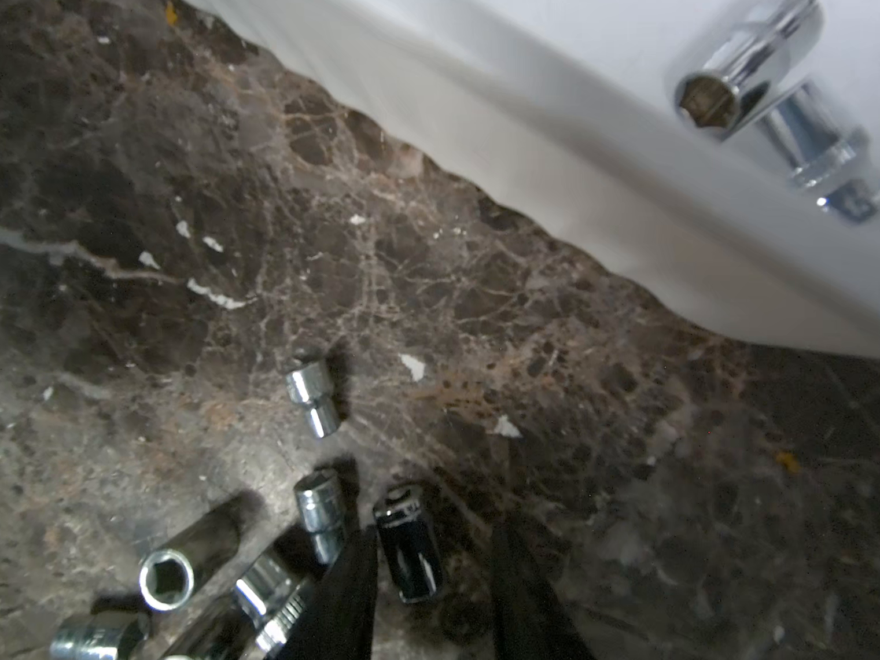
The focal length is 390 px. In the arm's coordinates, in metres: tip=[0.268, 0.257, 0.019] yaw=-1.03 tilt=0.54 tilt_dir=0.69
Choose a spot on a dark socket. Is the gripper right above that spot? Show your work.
Dark socket: at (409, 553)
Spot straight below the gripper: (431, 543)
Gap right in the picture: about -0.005 m
Gap up in the picture: about -0.002 m
Picture right, in the arm's axes = (cos(yaw), sin(yaw)) = (cos(-1.03), sin(-1.03)) = (0.515, -0.857)
Picture up, in the arm's axes = (-sin(yaw), cos(yaw)) = (0.857, 0.515)
Move = gap right * picture right + gap up * picture up = -0.005 * (0.515, -0.857) + (-0.002) * (0.857, 0.515) = (-0.004, 0.003) m
Target = tip + move = (0.268, 0.257) + (-0.004, 0.003) = (0.264, 0.260) m
Length of the move = sqrt((-0.004)^2 + 0.003^2) = 0.005 m
Lined up (within 0.02 m)? 0.005 < 0.02, so yes
